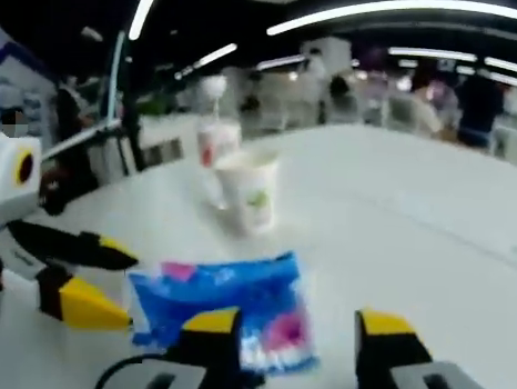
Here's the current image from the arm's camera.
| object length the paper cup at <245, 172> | 97 mm |
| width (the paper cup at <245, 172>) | 54 mm |
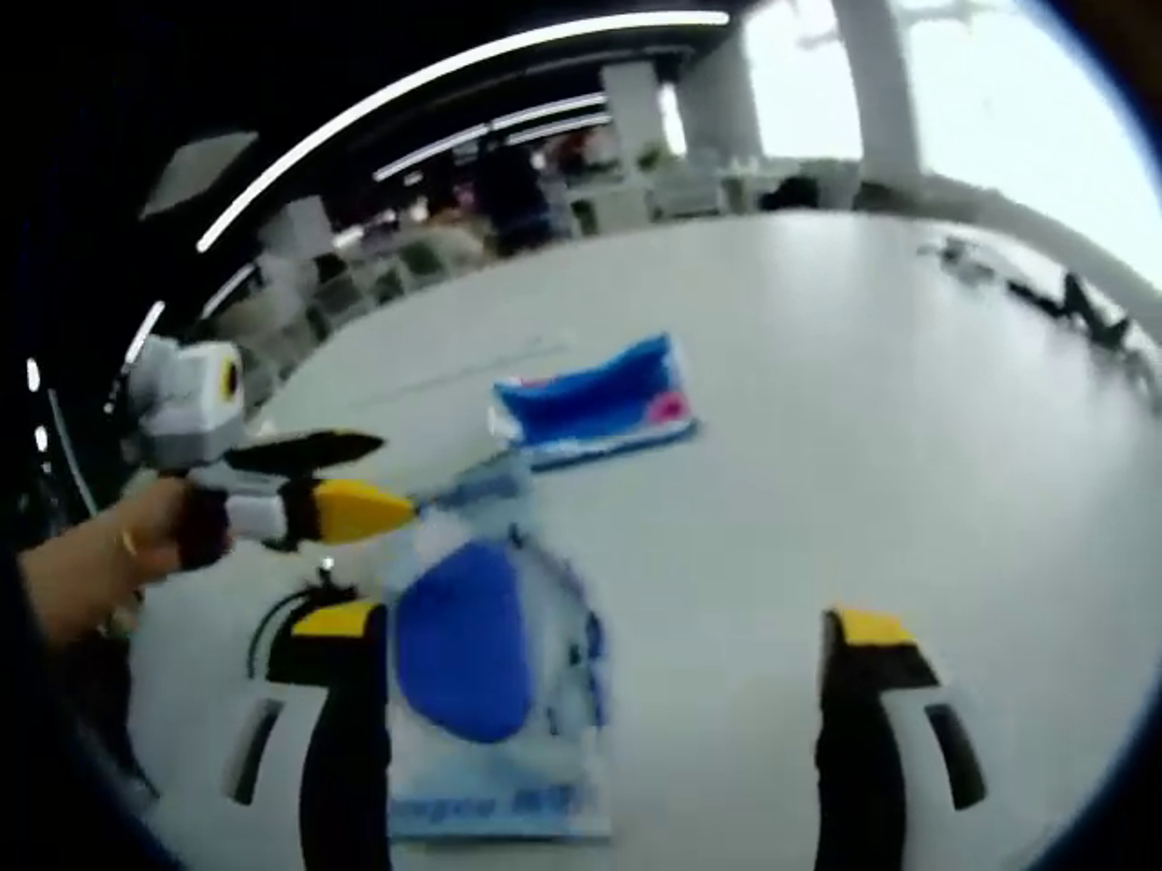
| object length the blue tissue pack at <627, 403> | 130 mm |
